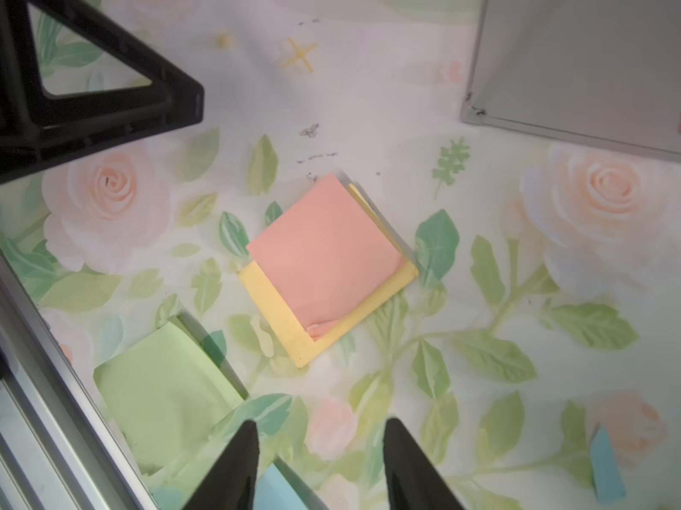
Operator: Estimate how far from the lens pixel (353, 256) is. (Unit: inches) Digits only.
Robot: 7.2
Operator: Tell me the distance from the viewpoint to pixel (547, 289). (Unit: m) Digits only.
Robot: 0.207
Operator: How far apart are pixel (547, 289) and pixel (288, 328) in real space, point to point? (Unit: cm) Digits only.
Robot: 18.1
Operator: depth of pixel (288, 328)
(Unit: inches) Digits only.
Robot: 7.5
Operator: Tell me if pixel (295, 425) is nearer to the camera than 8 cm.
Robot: No.
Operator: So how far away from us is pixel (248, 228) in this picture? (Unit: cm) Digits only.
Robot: 20.9
